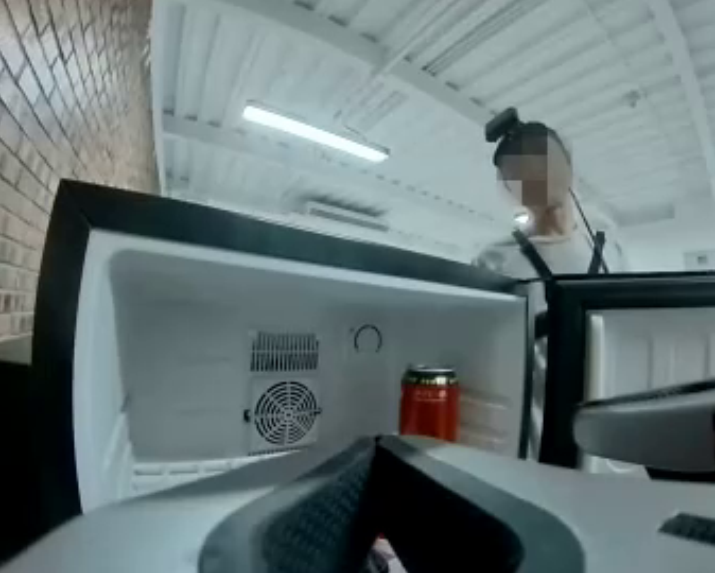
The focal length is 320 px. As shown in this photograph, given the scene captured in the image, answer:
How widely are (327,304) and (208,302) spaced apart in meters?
0.150

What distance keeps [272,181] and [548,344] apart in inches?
136.26

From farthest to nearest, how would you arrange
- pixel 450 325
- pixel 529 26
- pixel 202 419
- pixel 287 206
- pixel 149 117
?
1. pixel 287 206
2. pixel 149 117
3. pixel 529 26
4. pixel 450 325
5. pixel 202 419

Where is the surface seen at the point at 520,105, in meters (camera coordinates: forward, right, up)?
(1.928, 1.159, 1.296)

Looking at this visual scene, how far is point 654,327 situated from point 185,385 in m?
0.484

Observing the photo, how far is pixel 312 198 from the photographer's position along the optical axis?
3.708 metres

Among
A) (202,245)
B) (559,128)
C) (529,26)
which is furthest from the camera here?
(559,128)

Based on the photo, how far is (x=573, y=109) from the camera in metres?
1.848

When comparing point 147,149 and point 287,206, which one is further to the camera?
point 287,206

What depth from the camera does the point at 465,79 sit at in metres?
1.789

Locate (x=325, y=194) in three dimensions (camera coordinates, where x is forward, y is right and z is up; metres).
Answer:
(3.566, -0.369, 1.057)

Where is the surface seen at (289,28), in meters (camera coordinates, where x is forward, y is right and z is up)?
(1.369, -0.366, 1.334)

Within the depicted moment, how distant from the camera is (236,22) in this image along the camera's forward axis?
4.690 feet

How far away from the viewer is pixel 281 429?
14.38 inches

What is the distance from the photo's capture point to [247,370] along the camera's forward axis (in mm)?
358

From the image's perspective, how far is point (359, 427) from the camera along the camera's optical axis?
0.434 metres

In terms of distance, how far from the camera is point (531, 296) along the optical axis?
322 millimetres

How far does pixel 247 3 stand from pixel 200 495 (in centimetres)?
194.1

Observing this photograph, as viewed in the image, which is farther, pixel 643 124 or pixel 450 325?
pixel 643 124

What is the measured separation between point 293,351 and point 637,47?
2365 millimetres

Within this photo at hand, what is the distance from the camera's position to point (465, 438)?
35.5cm

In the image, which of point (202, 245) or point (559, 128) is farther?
point (559, 128)

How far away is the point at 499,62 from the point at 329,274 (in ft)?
6.960
